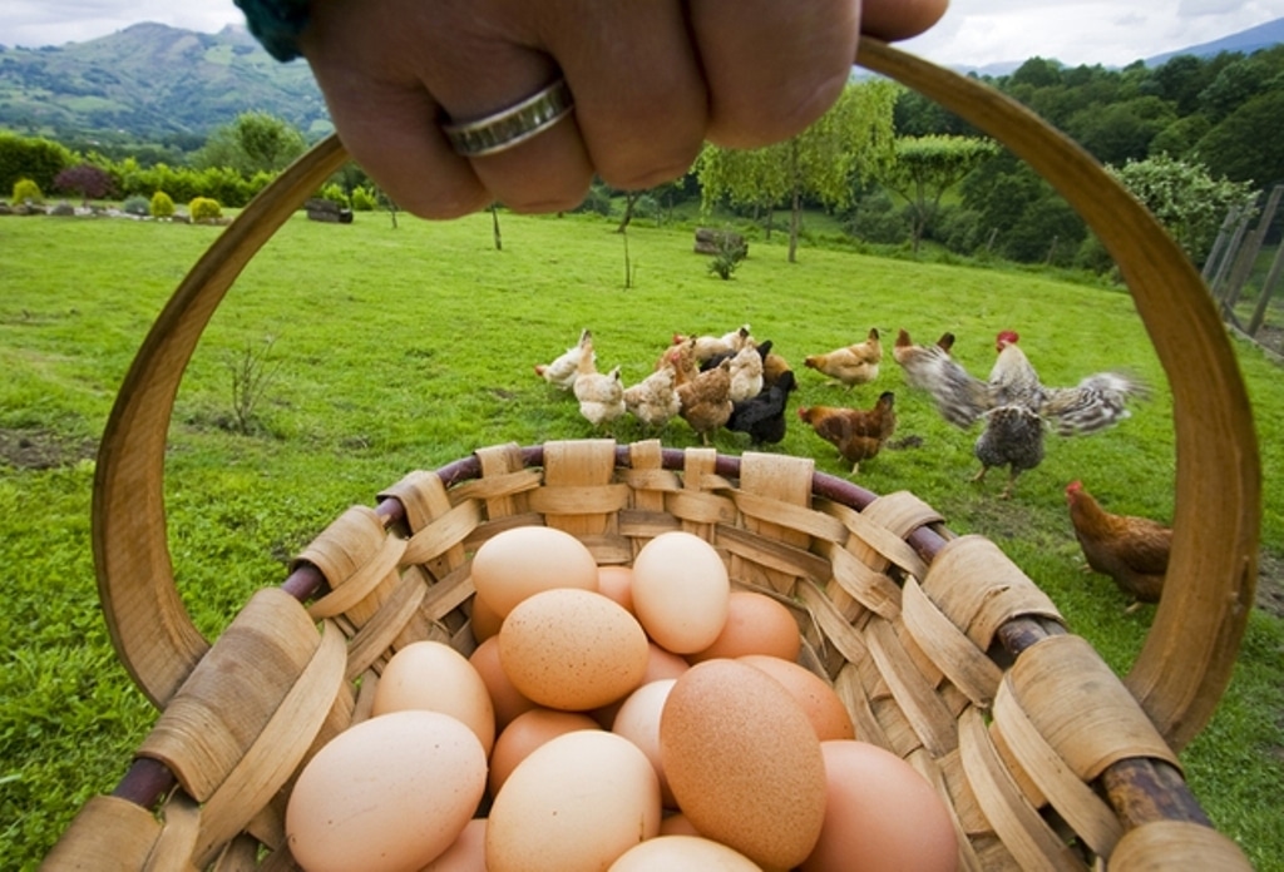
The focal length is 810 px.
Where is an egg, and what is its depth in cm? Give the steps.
Location: (573, 649)
Endpoints: (498, 638), (646, 659)
Apparent size = √((646 − 498)² + (659 − 638)²) = 149 px
Physical size ≈ 5.2 cm
Depth = focal length × physical size ÷ apparent size = 810 × 5.2 ÷ 149 = 28.3 cm
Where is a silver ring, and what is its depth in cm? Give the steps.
Location: (512, 122)
Endpoints: (452, 147), (571, 98)
Apparent size = √((571 − 452)² + (147 − 98)²) = 129 px
Physical size ≈ 2.5 cm
Depth = focal length × physical size ÷ apparent size = 810 × 2.5 ÷ 129 = 15.7 cm
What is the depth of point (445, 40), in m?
0.154
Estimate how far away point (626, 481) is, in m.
0.356
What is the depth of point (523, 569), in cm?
31.1
